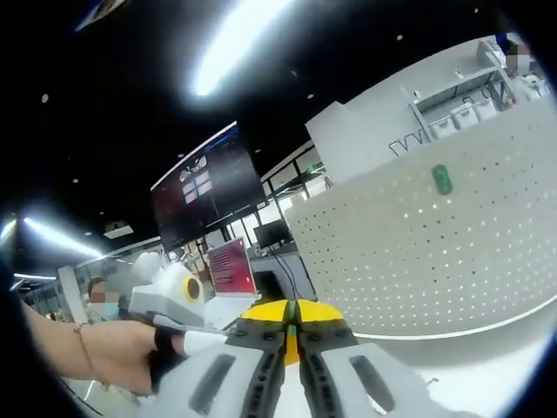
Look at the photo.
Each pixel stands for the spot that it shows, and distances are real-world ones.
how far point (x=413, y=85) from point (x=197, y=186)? Around 299 centimetres
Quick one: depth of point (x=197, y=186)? Around 68 centimetres
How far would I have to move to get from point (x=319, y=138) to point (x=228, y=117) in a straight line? Around 154 centimetres
